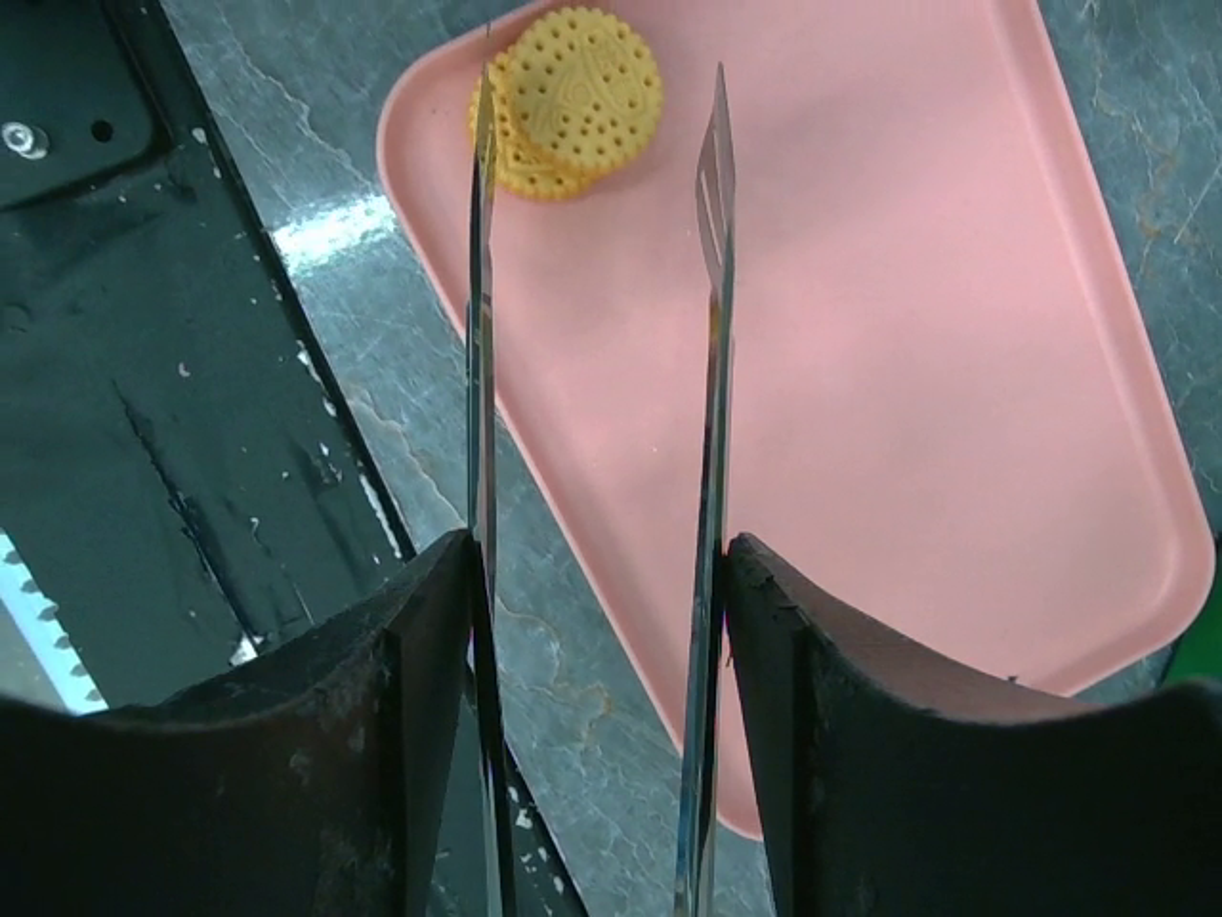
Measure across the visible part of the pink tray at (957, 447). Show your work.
Actual size: about 22.4 cm
Opposite edges: (522, 449), (1118, 257)
Apparent size = sqrt((1118 - 522)^2 + (449 - 257)^2) = 626 px
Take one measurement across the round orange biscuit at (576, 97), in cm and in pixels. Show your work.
Actual size: about 4.6 cm
Opposite edges: (530, 144), (638, 36)
Apparent size = sqrt((638 - 530)^2 + (144 - 36)^2) = 153 px
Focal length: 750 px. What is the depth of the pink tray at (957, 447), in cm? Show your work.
Depth = focal length * actual size / apparent size = 750 * 22.4 / 626 = 26.8 cm
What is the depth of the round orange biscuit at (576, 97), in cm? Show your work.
Depth = focal length * actual size / apparent size = 750 * 4.6 / 153 = 22.5 cm
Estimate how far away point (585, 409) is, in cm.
26.2
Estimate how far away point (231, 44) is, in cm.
23.3
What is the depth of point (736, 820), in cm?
28.5
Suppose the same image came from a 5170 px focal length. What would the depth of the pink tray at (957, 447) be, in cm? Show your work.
Depth = focal length * actual size / apparent size = 5170 * 22.4 / 626 = 185.0 cm
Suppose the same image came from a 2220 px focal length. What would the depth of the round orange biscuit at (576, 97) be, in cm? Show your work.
Depth = focal length * actual size / apparent size = 2220 * 4.6 / 153 = 66.7 cm
